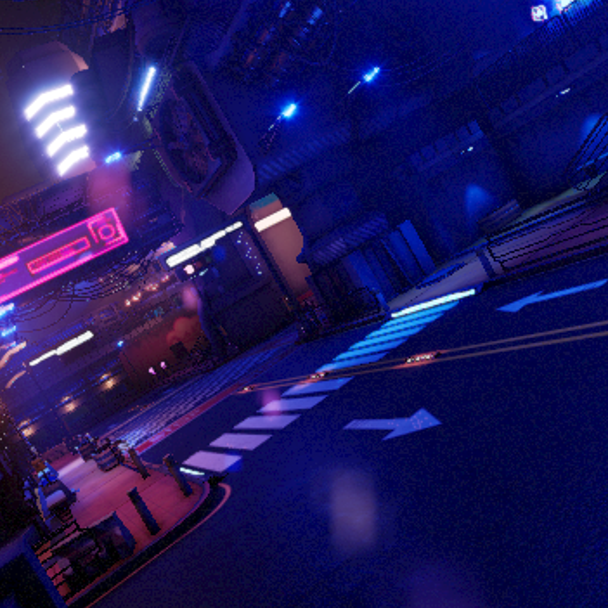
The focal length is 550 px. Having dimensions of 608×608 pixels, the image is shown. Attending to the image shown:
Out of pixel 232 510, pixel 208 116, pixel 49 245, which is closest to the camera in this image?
pixel 232 510

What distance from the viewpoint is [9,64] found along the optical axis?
212 ft

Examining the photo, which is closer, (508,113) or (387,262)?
(387,262)

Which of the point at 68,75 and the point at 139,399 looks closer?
the point at 139,399

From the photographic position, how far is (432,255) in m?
28.9

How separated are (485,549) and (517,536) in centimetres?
35

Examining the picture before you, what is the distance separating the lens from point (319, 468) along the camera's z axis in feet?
35.0

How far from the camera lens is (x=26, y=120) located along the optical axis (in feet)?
215

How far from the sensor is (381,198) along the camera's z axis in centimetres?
2897

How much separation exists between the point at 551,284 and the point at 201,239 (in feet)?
56.4

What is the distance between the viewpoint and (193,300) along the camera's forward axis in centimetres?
6640

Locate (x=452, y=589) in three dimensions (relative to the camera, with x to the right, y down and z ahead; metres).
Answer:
(1.46, 2.89, 5.64)

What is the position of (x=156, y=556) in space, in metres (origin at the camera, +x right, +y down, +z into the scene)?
(-2.95, 5.05, 10.40)

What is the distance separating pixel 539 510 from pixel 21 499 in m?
15.6

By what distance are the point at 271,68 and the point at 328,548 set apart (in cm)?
2092

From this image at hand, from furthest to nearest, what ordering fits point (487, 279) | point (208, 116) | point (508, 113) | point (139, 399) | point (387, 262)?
point (139, 399) > point (508, 113) > point (387, 262) > point (208, 116) > point (487, 279)

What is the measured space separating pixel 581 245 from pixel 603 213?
369 cm

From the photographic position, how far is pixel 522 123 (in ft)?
96.5

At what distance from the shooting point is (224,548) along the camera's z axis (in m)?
9.24

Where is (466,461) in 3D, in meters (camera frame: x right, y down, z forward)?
(2.24, 2.26, 8.11)

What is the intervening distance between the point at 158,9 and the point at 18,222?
55.3 ft

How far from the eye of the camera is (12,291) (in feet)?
118

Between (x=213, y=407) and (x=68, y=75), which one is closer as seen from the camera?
(x=213, y=407)
